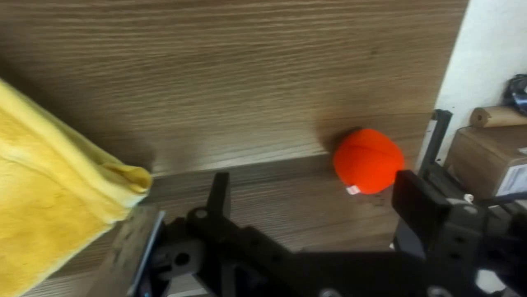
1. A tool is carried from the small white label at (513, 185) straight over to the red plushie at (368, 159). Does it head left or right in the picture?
left
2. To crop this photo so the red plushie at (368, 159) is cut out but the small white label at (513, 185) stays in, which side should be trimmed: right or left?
left
